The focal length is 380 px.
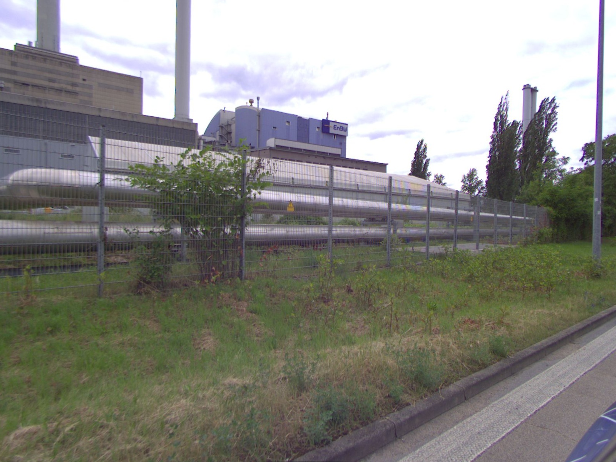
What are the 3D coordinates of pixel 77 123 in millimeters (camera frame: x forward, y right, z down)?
(5289, -3216, -1448)

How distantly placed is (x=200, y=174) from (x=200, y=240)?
3.87 ft

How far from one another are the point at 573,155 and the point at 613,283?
22.1 metres

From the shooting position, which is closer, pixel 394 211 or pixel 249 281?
pixel 249 281

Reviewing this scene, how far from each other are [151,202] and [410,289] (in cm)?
539

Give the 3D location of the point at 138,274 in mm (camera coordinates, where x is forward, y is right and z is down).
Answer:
(6037, -2677, 662)

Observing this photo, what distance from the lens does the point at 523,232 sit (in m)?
21.5

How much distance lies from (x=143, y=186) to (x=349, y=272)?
523cm

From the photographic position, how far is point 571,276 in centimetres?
1031

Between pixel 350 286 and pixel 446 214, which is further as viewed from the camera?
pixel 446 214

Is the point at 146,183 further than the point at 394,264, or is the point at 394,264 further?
the point at 394,264

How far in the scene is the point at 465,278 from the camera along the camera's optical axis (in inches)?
389

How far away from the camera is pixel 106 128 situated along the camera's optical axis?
5.59 m

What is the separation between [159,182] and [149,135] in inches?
32.3

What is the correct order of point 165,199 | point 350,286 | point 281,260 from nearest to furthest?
point 165,199 → point 350,286 → point 281,260

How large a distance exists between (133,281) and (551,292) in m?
8.03

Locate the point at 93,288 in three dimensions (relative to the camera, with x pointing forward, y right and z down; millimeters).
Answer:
(5705, -3214, 829)

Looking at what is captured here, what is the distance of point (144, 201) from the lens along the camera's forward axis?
21.5 feet

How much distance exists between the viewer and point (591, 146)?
37157 millimetres

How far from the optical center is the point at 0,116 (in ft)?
15.5

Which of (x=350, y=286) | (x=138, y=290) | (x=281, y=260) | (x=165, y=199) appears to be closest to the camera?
(x=138, y=290)

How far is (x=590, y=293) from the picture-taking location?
818 cm

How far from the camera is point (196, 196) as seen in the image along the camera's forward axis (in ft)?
23.2
